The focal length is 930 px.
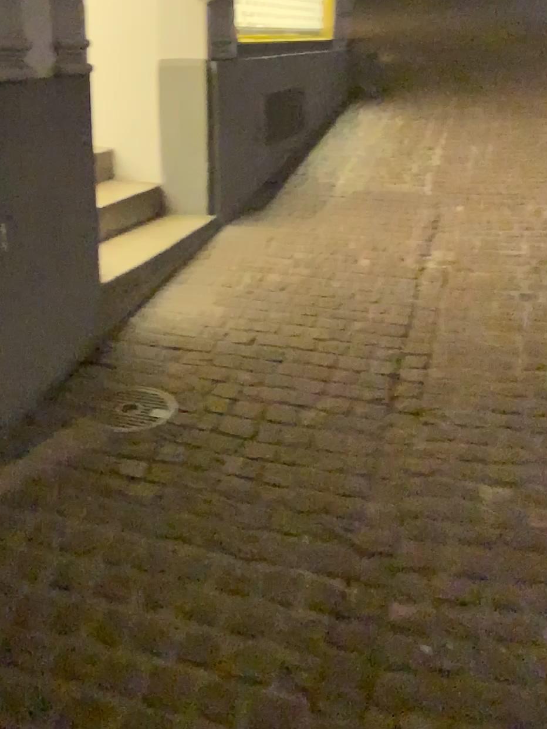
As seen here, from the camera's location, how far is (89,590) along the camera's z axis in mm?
2099

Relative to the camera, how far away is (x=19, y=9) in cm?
247

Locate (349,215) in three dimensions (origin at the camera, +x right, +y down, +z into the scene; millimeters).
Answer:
(382, -748, 4678)

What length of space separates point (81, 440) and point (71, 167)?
894 millimetres

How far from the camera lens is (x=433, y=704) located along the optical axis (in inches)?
72.7

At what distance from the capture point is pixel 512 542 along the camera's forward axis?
231cm

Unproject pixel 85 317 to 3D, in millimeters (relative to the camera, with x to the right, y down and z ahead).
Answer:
(-634, -159, 3114)

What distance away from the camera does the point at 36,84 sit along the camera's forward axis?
8.68ft

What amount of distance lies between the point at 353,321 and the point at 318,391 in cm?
58

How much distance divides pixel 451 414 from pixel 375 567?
0.80 m

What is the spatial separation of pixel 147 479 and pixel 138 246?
5.43 feet

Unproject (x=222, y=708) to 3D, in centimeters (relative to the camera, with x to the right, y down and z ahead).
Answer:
(-10, 66, 182)

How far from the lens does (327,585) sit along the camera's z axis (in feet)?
7.09

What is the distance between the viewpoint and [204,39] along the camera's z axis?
4266 millimetres

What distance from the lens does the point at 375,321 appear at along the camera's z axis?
352 centimetres

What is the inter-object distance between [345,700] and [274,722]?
0.49 feet

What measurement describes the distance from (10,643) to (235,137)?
3.19m

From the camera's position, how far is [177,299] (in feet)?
12.1
